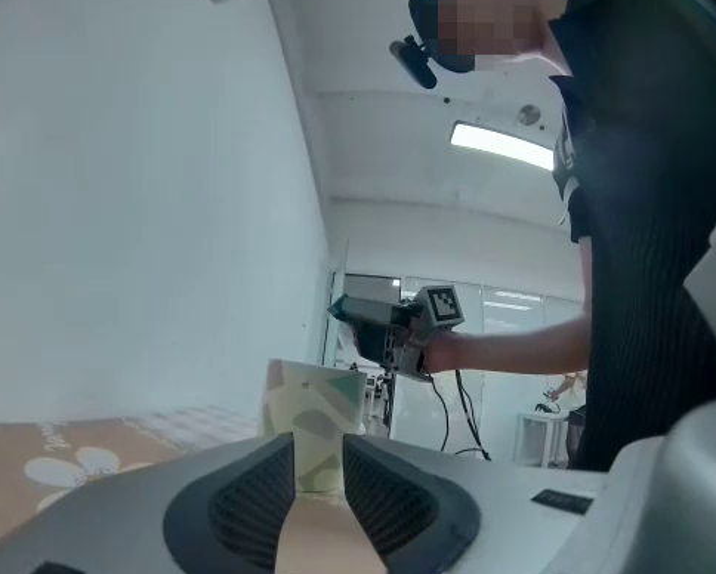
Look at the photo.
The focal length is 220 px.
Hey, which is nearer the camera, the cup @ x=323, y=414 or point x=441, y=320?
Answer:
cup @ x=323, y=414
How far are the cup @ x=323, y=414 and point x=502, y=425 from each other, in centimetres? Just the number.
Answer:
355.0
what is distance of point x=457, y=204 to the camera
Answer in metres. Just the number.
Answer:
3.273
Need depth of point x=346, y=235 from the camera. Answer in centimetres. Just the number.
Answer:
329.8
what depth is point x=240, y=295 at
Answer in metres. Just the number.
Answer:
0.791
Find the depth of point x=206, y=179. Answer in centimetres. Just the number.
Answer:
54.7
